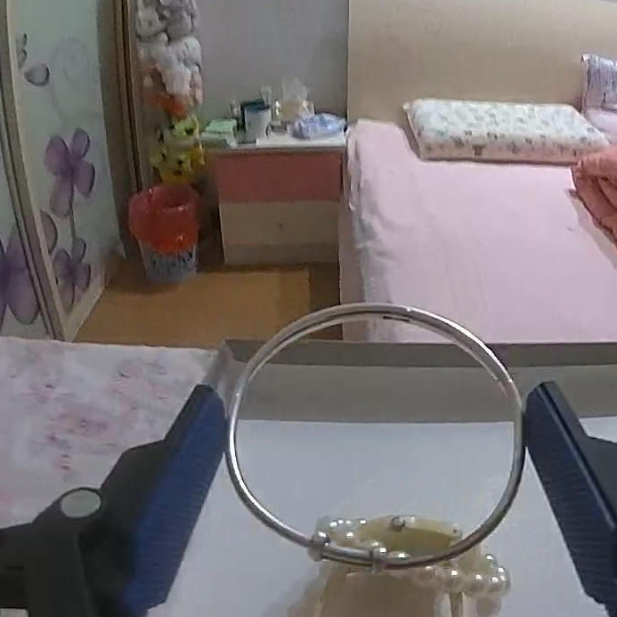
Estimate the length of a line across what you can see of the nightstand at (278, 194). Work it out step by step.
Real span: about 45.0 cm
Endpoints: (275, 142), (284, 266)
Apparent span = sqrt((284 - 275)^2 + (266 - 142)^2) = 124 px
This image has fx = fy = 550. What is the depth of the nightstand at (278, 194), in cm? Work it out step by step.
Distance = focal length * real span / apparent span = 550 * 45.0 / 124 = 199.6 cm
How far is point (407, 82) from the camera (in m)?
2.002
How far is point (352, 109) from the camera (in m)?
2.033
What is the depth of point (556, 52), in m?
1.977
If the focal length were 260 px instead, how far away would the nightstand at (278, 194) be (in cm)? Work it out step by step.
Distance = focal length * real span / apparent span = 260 * 45.0 / 124 = 94.4 cm
